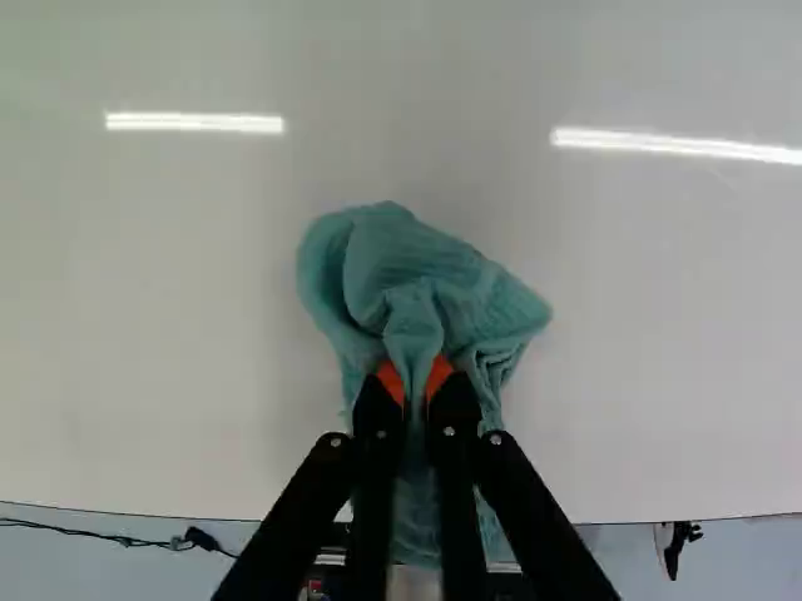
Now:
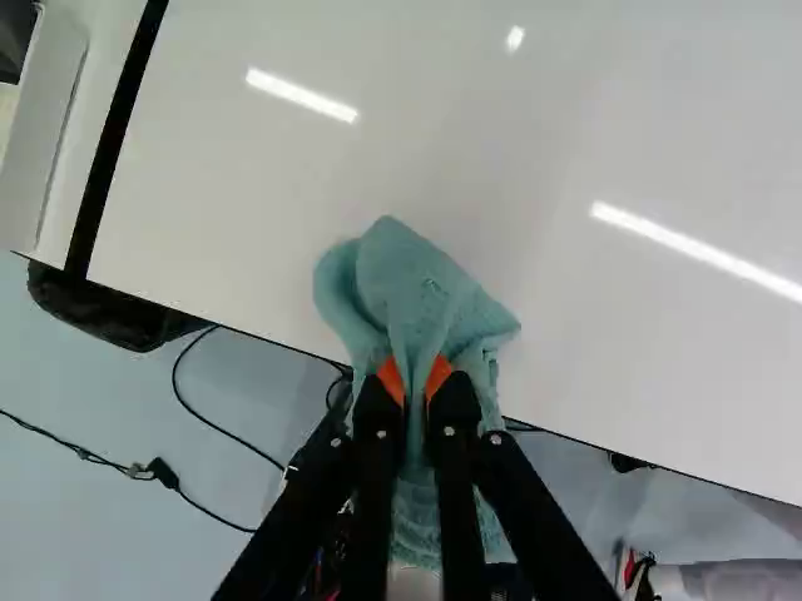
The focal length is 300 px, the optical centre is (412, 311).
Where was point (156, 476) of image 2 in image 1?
[195, 543]
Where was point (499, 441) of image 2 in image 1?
on the gripper
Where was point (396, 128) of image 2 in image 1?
[122, 270]
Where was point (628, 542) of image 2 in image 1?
hidden
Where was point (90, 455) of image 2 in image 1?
[133, 541]
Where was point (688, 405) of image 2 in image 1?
[558, 456]
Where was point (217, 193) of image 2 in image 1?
out of view
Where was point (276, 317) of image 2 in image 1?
[96, 494]
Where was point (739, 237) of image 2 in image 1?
[563, 255]
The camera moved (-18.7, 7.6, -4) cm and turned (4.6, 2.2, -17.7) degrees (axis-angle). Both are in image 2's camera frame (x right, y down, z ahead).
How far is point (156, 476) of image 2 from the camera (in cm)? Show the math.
Same point in image 1: (195, 543)
Lens distortion: small
With the camera's turn undone = (195, 543) rotated by (-4.6, -2.2, 17.7) degrees = (92, 504)
Parallax in x = 92 - 156 = -64 px
Pixels from centre = 92 - 412 = -320 px
Depth = (focal length * move right - pixels from centre * move ahead) / parallax = (300 * (-18.7) - (-320) * (-4)) / (-64) = (-5610 - 1280) / (-64) = -6890 / (-64) = 107.7 cm
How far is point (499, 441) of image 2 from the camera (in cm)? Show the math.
Same point in image 1: it moves with the camera, so can't triangulate
Estimated depth: about 12.2 cm
